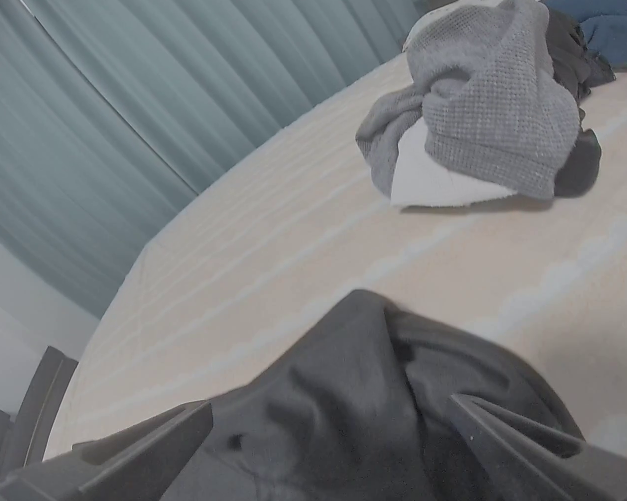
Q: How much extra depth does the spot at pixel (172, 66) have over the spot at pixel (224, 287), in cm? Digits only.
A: 69.7
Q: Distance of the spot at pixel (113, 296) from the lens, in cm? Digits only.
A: 176.0
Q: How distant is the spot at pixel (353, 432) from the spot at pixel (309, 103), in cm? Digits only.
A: 137.0
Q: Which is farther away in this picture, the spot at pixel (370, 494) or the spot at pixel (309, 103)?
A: spot at pixel (309, 103)
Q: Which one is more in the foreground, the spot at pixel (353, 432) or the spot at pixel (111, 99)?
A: spot at pixel (353, 432)
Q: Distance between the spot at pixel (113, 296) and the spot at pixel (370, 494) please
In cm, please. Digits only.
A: 237.9
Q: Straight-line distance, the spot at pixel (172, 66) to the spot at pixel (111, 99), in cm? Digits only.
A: 37.5
